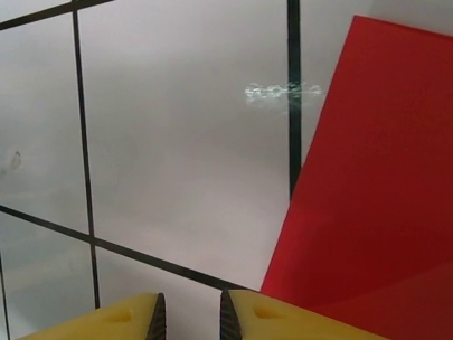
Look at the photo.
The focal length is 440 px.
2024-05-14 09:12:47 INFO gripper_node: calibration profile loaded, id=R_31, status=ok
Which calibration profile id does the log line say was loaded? The log line says profile R_31 was loaded.
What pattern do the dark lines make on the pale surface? A grid
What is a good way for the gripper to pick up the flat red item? Pinch it gently by an edge or corner so that it doesn't crease or slip.
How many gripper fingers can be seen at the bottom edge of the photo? Two gripper fingers can be seen.
Can you confirm the jaws are lined up with the paper at <420, 215> to within 1.2 inches? Yes or no? No.
